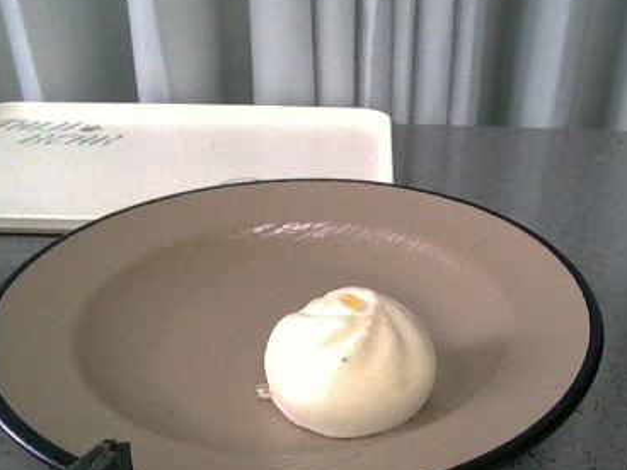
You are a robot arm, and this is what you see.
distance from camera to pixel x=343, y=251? Roughly 33.5 cm.
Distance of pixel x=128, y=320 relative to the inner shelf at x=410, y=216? I can't answer that: there isn't an inner shelf in the photo.
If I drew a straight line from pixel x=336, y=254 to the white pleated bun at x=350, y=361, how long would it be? They're about 12.1 cm apart.
